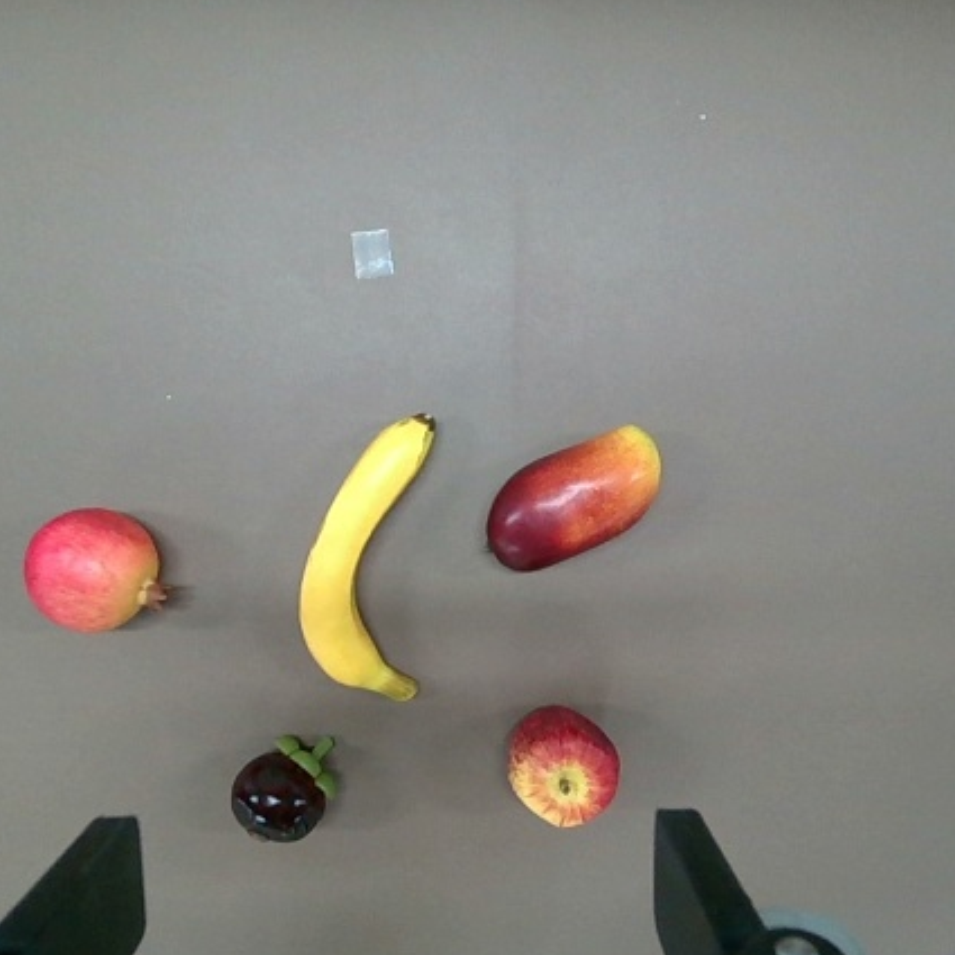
Does a push to the left in the image carry the banana away from or toward the apple? away from
Would moving the apple a bit to the left, as the camera sees it, bring it sideways closer to the banana? yes
Treated as a south-up map, would the banana lie to the south of the apple? yes
